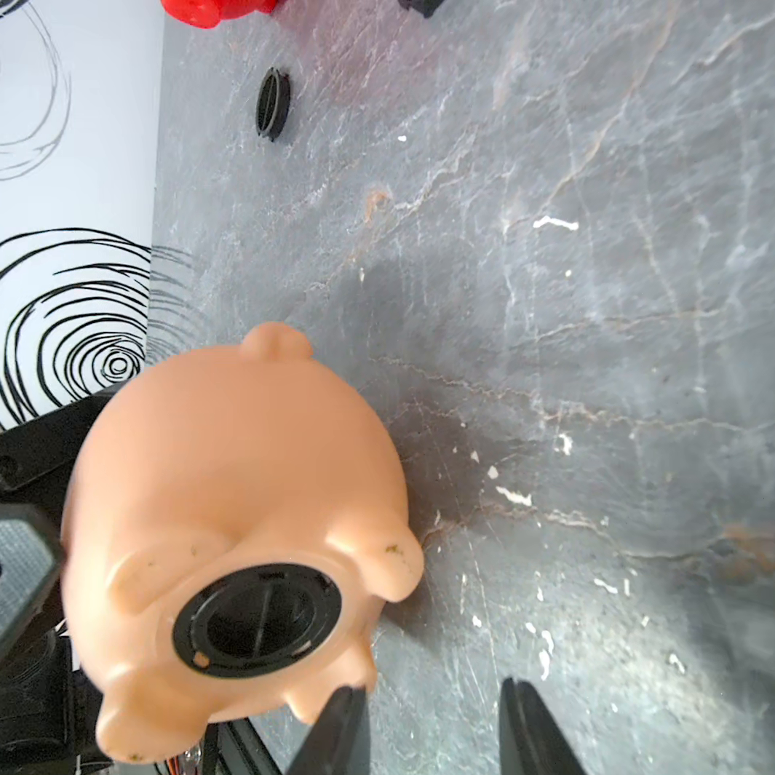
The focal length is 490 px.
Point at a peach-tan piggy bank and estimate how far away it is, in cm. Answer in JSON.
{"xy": [240, 544], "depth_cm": 11.8}
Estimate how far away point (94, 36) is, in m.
0.561
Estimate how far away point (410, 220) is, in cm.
19.0
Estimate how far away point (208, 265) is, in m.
0.393
